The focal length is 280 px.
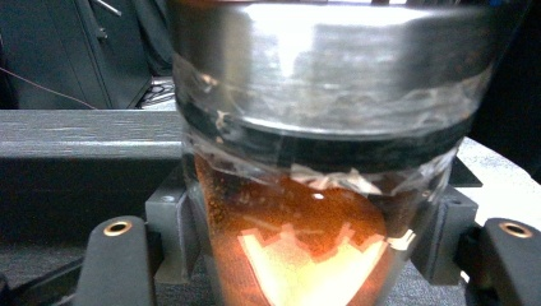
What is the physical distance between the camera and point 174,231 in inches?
2.96

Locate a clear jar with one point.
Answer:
(319, 191)

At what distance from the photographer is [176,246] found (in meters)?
0.077

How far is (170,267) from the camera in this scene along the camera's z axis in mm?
79
